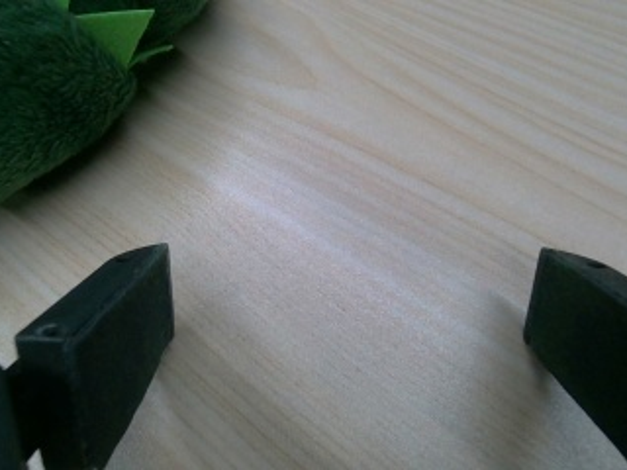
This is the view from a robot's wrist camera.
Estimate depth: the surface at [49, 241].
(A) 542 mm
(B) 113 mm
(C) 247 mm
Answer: B
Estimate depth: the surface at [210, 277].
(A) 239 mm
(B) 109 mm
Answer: B
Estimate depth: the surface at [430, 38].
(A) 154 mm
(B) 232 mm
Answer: A
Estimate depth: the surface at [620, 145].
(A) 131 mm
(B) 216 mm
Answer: A
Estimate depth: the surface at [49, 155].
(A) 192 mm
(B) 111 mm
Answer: B
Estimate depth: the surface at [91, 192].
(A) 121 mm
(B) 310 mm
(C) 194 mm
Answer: A
